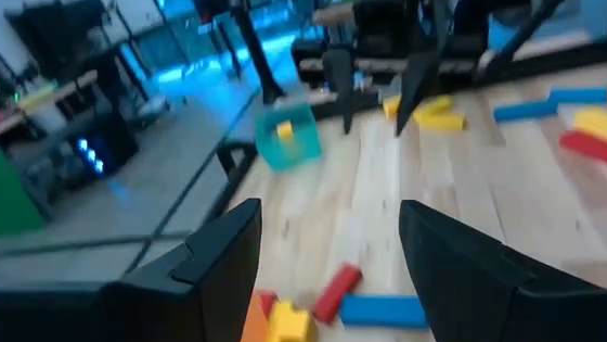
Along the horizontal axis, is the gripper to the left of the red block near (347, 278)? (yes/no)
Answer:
yes
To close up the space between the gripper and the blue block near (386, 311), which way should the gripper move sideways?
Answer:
right
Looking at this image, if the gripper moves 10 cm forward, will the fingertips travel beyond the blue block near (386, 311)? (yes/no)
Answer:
no
